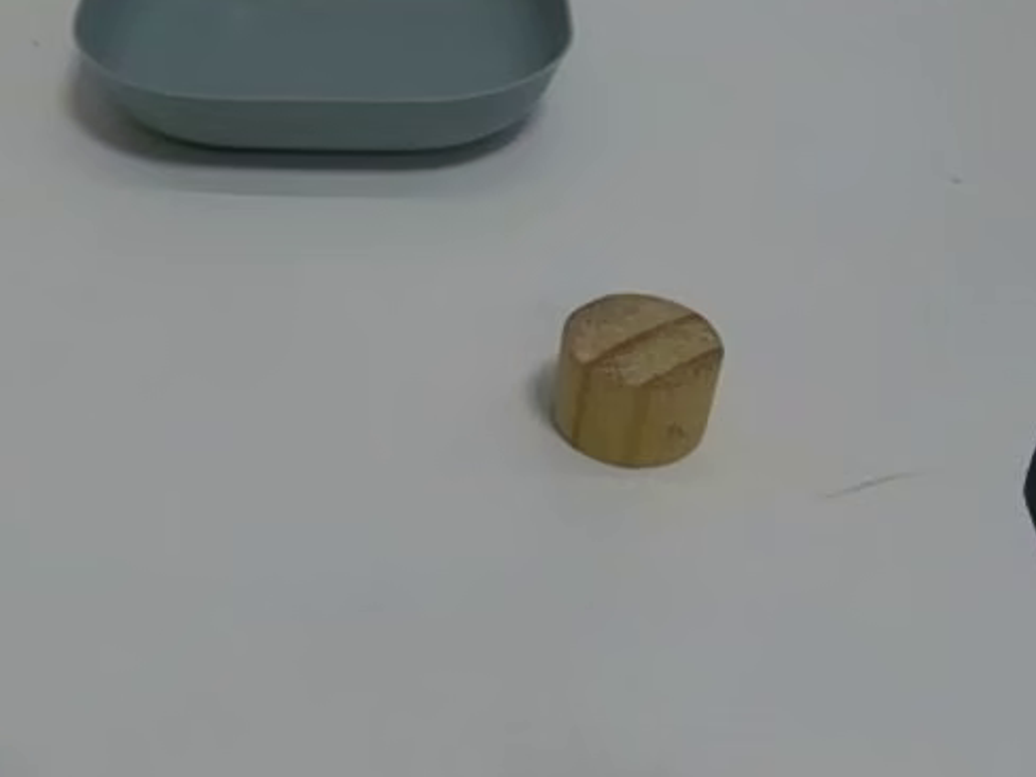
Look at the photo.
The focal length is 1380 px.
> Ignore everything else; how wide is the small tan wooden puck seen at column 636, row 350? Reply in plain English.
The width across the small tan wooden puck seen at column 636, row 350 works out to 0.031 m.
